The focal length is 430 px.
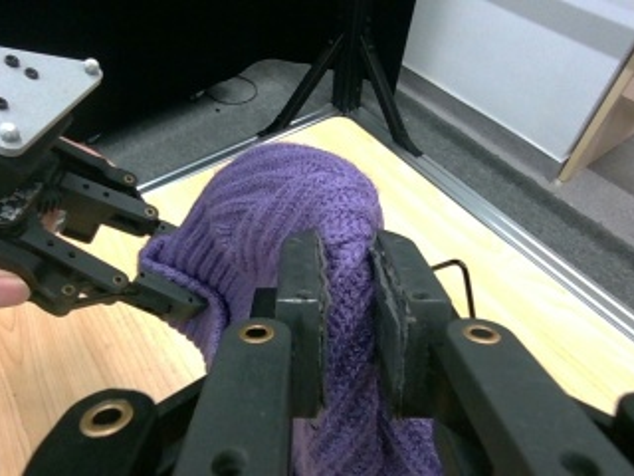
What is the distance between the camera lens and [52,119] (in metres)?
0.154

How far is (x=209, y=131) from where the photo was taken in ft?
5.128

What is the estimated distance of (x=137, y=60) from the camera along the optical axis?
139.6 centimetres

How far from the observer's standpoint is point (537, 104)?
1326 millimetres

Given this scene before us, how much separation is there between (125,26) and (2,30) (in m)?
0.324

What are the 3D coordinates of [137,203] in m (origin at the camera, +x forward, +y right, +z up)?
(0.232, -0.098, 0.019)

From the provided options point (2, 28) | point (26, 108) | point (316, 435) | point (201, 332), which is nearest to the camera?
point (316, 435)

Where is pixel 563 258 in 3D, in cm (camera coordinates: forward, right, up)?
(120.3, 68.3, -5.8)

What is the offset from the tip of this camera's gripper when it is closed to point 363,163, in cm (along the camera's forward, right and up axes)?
(44.2, 5.3, 10.2)

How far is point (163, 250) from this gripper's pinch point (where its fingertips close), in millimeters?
148

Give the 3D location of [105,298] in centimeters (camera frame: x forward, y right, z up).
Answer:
(20.5, -10.2, -2.9)

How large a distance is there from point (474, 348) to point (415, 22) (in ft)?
5.605

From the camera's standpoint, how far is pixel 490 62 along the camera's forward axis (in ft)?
4.554

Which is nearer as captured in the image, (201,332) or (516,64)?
(201,332)

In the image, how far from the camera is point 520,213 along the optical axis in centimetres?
131.3

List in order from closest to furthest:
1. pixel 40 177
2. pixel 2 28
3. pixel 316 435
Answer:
pixel 316 435, pixel 40 177, pixel 2 28

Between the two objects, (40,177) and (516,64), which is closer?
(40,177)

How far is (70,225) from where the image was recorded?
0.238 meters

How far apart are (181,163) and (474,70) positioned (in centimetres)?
103.6

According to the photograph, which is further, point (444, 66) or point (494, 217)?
point (444, 66)

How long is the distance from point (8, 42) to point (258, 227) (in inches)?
54.48

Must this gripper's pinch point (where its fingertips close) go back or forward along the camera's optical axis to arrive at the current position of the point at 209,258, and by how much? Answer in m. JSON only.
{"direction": "forward", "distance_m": 0.101}

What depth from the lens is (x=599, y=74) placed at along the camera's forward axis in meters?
1.153

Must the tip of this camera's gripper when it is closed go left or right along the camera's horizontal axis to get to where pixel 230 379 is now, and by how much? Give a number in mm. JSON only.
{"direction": "left", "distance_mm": 18}

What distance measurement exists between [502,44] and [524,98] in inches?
6.99

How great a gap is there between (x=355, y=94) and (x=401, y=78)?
0.969 ft

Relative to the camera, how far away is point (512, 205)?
1.333 meters
